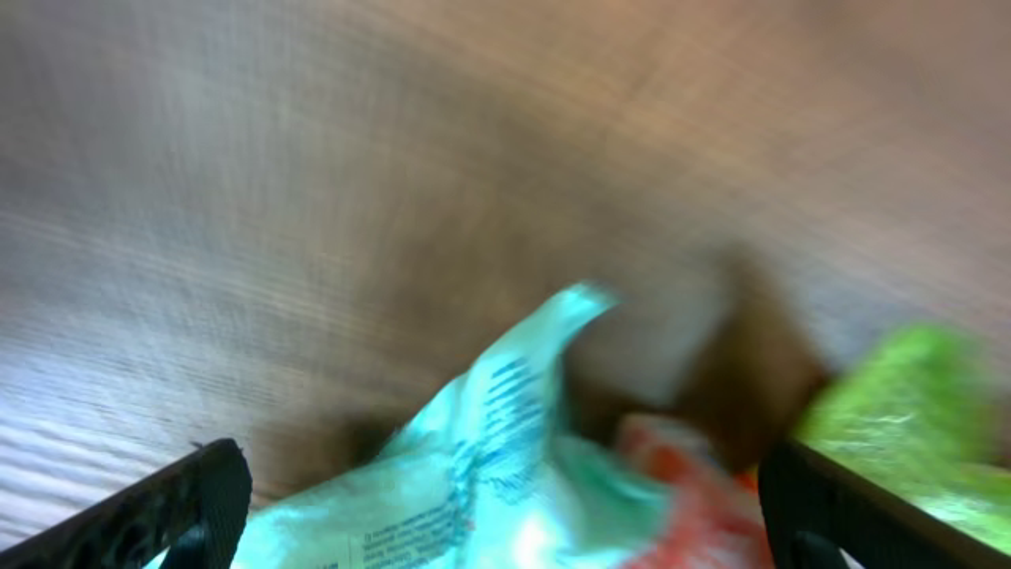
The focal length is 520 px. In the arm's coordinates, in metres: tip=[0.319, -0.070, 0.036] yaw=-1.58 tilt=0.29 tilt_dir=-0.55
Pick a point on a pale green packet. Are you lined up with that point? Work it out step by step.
Pale green packet: at (485, 490)
Where the gripper would land: (491, 427)
Gap right in the image ≈ -0.002 m
Gap up in the image ≈ -0.013 m
Image right, in the arm's axes = (cos(yaw), sin(yaw)) = (cos(-1.58), sin(-1.58)) = (-0.009, -1.000)
Image up, in the arm's axes = (-sin(yaw), cos(yaw)) = (1.000, -0.009)
Move = gap right × image right + gap up × image up = -0.002 × (-0.009, -1.000) + (-0.013) × (1.000, -0.009) = (-0.013, 0.002) m
Goal = tip + move = (0.319, -0.070) + (-0.013, 0.002) = (0.306, -0.068) m
Length of the move = √((-0.013)² + 0.002²) = 0.013 m
Lined up (within 0.02 m)? 0.013 < 0.02, so yes
